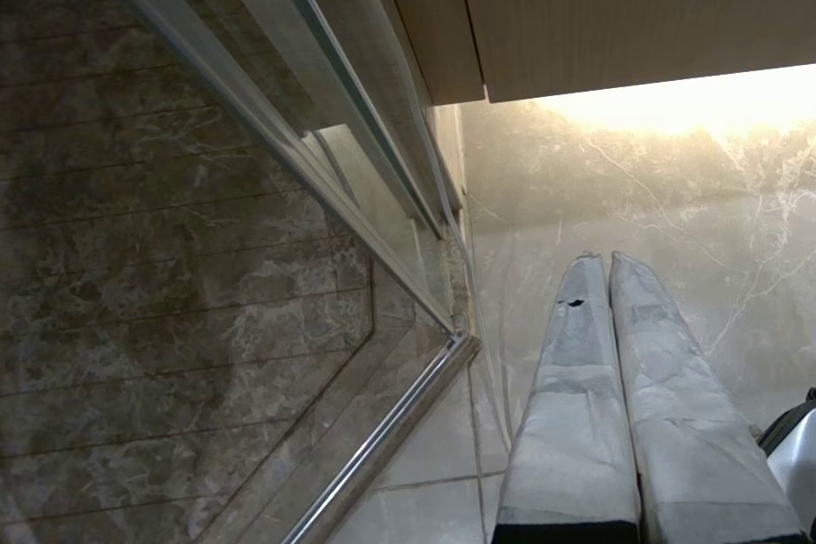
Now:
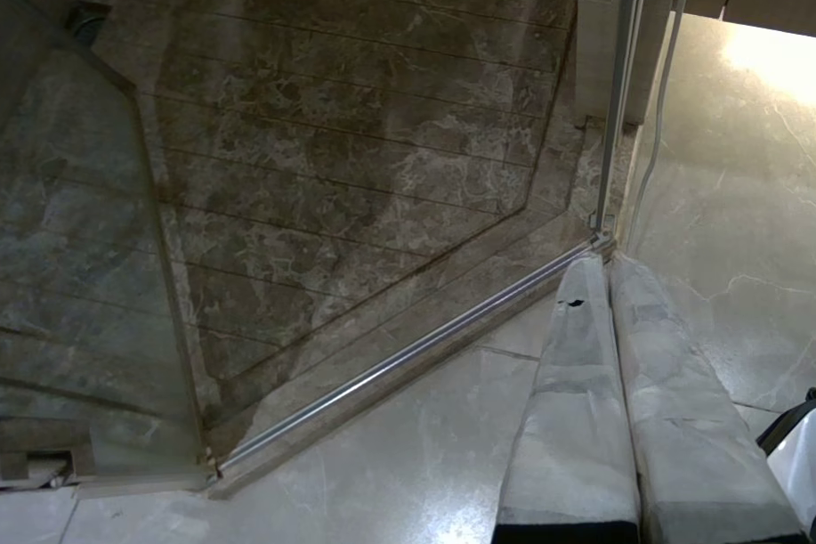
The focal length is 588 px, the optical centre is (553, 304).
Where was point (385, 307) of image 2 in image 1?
[262, 488]
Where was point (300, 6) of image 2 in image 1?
[70, 196]
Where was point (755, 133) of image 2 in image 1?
[578, 174]
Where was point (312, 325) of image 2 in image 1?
[191, 536]
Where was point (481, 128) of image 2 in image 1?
[304, 264]
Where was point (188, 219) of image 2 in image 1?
[14, 471]
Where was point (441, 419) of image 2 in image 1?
out of view
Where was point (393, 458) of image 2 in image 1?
out of view
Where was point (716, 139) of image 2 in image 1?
[543, 193]
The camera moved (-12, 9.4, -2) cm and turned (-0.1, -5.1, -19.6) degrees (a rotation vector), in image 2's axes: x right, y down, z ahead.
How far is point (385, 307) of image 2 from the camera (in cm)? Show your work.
In image 1: (262, 488)
Lens distortion: small
With the camera's turn undone = (262, 488) rotated by (0.1, 5.1, 19.6) degrees = (282, 384)
Shift in x = 282 − 385 = -103 px
Pixels from centre = 282 − 553 = -271 px
Depth = (focal length × move right − pixels from centre × move ahead) / shift = (588 × (-12) − (-271) × (-2)) / (-103) = (-7056 − 542) / (-103) = -7598 / (-103) = 73.8 cm
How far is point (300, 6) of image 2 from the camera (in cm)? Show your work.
In image 1: (70, 196)
Lens distortion: small
With the camera's turn undone = (70, 196) rotated by (0.1, 5.1, 19.6) degrees = (210, 64)
Shift in x = 210 − 300 = -90 px
Pixels from centre = 210 − 553 = -343 px
Depth = (focal length × move right − pixels from centre × move ahead) / shift = (588 × (-12) − (-343) × (-2)) / (-90) = (-7056 − 686) / (-90) = -7742 / (-90) = 86.0 cm
